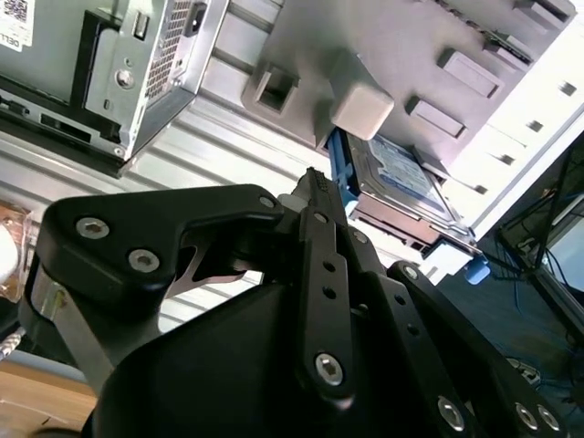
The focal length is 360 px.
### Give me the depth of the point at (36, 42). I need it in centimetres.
approx. 18.0cm

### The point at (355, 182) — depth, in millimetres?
approx. 236mm

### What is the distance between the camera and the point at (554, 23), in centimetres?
approx. 27.9cm

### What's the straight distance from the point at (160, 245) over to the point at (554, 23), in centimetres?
approx. 34.5cm

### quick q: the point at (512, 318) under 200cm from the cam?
yes

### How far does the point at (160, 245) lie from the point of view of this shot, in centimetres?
approx. 8.2cm

